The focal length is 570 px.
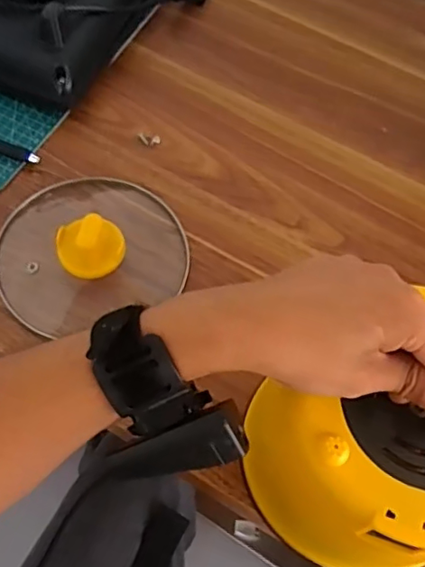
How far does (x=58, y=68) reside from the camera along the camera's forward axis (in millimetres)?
541

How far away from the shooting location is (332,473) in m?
0.295

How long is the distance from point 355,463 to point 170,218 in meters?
0.287

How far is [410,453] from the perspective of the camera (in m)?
0.313

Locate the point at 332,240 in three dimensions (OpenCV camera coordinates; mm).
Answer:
(105, -35, 528)

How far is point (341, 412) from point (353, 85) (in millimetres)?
427

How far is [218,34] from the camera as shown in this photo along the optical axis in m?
0.658

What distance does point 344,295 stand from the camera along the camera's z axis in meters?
0.284

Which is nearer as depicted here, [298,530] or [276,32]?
[298,530]

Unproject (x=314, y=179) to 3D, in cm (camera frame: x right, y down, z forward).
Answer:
(9.3, -9.2, 55.9)

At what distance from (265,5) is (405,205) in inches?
11.50

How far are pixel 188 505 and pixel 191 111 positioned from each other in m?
0.414

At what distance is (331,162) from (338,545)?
0.350m

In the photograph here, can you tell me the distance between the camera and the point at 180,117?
1.915 ft

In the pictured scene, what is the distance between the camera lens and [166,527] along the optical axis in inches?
21.49

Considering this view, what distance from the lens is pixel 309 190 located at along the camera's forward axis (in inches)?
21.70

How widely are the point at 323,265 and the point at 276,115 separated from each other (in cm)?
32.5

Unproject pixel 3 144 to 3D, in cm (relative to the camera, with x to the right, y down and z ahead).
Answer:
(-19.4, -12.5, 53.7)

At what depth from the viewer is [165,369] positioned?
263 millimetres
